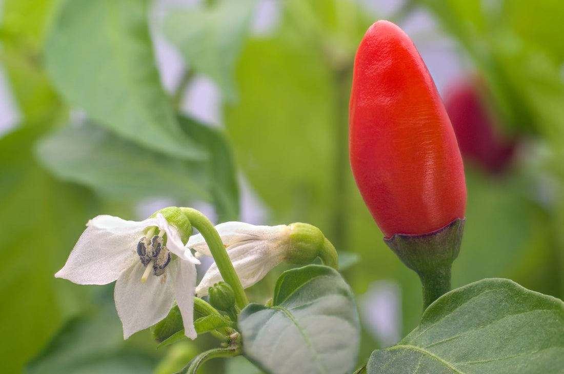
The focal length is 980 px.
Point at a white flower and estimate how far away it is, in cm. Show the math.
Pixel: (136, 270)
Edges: (82, 234), (192, 304)
Size in the image = √((192 − 82)² + (304 − 234)²) = 130 px
True size ≈ 1.6 cm
Depth = focal length × true size / size in the image = 980 × 1.6 / 130 = 12.1 cm
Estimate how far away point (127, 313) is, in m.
0.12
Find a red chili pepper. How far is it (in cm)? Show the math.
Pixel: (401, 137)
Edges: (376, 22), (423, 232)
Size in the image = √((423 − 376)² + (232 − 22)²) = 215 px
True size ≈ 2.7 cm
Depth = focal length × true size / size in the image = 980 × 2.7 / 215 = 12.3 cm
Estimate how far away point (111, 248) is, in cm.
12.2
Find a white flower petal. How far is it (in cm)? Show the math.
Pixel: (235, 235)
Edges: (186, 244), (287, 226)
Size in the image = √((287 − 186)² + (244 − 226)²) = 103 px
True size ≈ 1.3 cm
Depth = focal length × true size / size in the image = 980 × 1.3 / 103 = 12.4 cm
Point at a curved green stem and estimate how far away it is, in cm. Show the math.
Pixel: (217, 253)
Edges: (190, 208), (245, 304)
Size in the image = √((245 − 190)² + (304 − 208)²) = 111 px
True size ≈ 1.3 cm
Depth = focal length × true size / size in the image = 980 × 1.3 / 111 = 11.5 cm
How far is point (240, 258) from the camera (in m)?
0.13
